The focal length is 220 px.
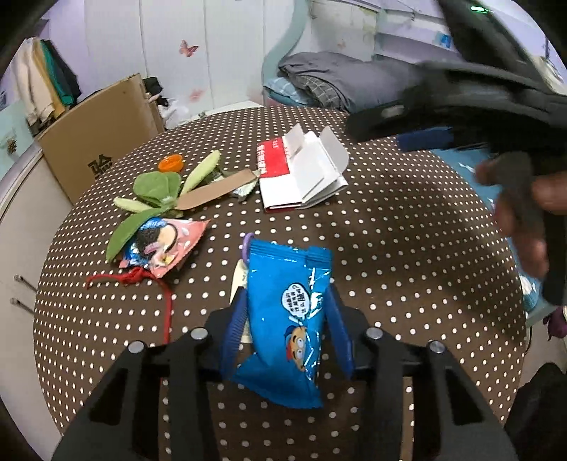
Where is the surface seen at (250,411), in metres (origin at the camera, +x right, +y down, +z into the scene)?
(-0.019, 0.094, 0.088)

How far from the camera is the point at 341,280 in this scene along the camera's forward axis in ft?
0.457

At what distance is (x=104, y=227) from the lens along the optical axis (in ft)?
0.572

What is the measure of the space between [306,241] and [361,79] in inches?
49.79

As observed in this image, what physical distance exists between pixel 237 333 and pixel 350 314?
0.168 ft

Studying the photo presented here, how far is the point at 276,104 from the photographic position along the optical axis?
1.309 m

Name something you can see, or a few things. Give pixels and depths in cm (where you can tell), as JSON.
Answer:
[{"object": "white tag", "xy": [238, 284]}, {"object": "round table", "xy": [408, 248], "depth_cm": 15.3}, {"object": "pink wrapper", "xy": [167, 244], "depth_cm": 13.5}, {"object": "red string", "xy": [134, 275]}, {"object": "orange cap", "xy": [171, 164], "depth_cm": 21.8}, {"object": "brown card strip", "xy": [216, 189], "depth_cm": 18.2}]

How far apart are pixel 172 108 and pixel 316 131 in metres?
1.140

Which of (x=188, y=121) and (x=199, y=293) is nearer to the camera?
(x=199, y=293)

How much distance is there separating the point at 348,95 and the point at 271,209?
1.121m

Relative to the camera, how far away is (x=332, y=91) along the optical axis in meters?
0.941

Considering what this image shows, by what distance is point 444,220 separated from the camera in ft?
0.564

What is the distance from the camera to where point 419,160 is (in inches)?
9.40

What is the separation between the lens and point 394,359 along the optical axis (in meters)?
0.058

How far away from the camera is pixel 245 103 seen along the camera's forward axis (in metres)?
1.307

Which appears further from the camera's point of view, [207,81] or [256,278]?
[207,81]

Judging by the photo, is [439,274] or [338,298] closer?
[338,298]

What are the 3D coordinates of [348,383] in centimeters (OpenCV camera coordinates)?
(3.5, 8.1, 9.8)
